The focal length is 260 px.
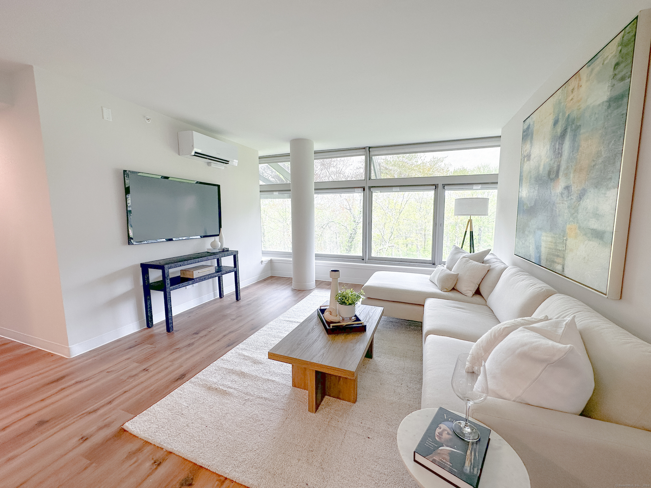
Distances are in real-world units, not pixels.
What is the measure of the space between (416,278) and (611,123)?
2377mm

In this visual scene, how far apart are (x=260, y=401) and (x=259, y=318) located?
1549 millimetres

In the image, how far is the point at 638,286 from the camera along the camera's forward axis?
1.32 m

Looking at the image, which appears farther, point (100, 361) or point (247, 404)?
point (100, 361)

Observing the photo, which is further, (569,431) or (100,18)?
(100,18)

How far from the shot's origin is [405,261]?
4.95m

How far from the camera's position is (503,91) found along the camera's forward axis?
2664mm

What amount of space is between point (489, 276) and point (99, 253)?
13.1 feet

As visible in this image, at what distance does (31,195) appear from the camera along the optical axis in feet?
7.76

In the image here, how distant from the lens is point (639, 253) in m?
1.33

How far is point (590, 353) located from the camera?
3.81 ft

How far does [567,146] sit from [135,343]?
4.15 m

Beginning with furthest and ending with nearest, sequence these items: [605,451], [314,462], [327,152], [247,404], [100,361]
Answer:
[327,152], [100,361], [247,404], [314,462], [605,451]

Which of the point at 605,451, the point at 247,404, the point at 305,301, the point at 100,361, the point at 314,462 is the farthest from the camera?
the point at 305,301

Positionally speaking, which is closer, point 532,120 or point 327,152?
point 532,120

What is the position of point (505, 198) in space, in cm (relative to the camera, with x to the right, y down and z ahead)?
(230, -59, 338)

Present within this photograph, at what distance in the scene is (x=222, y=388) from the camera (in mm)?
2012

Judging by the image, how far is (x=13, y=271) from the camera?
8.63 feet

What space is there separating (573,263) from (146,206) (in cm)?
397

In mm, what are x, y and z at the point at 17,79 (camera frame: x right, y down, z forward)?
(-2656, -1415, 2277)

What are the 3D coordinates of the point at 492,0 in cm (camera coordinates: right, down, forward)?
(96, -141, 153)

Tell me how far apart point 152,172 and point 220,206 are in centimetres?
108

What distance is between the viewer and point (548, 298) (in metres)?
1.76
